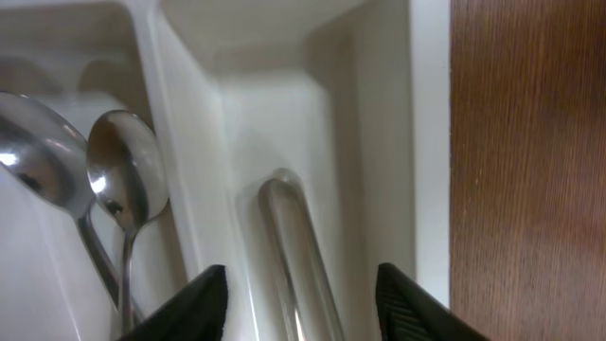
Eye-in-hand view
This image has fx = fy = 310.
Input: How much more must the gripper move forward for its fingers to be level with the thin metal utensil at (125, 169) in centimetres? Round it. Number only.
Output: 6
Input: Camera distance of the plain steel utensil handle at (282, 203) in centimetres? Round it. Number only.
Output: 17
Input: how far left or right do the fingers have to go to be in line with the thin metal utensil at (125, 169)
Give it in centimetres. Round it. Number only. Use signs: + is right.
Output: -8
Input: Tool tip moves 11 cm along its heading. Still short of the metal utensil handle at (285, 181) afterwards? Answer yes or no.
Output: No
Input: Should the hand be moved left or right to match up with the metal utensil handle at (285, 181)?
Output: left
